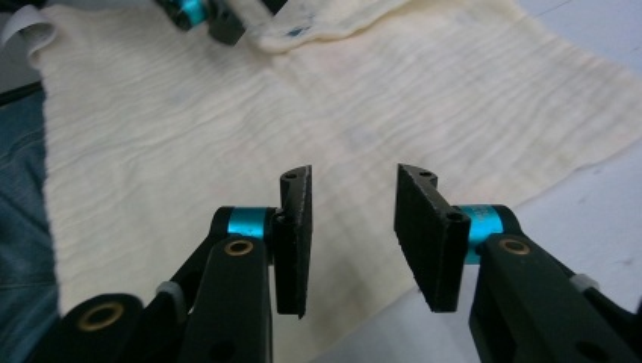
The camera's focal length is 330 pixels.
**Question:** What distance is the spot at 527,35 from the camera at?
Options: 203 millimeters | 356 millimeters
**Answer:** 203 millimeters

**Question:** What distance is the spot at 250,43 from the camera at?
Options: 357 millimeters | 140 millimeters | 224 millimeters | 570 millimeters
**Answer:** 224 millimeters

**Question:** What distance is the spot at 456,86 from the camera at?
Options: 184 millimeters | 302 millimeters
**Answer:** 184 millimeters

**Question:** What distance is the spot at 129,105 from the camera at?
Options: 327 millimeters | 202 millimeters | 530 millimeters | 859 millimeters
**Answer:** 202 millimeters

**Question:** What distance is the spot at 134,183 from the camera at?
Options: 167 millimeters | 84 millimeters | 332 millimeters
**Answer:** 167 millimeters

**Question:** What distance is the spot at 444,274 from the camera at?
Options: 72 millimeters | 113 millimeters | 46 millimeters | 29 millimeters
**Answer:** 72 millimeters

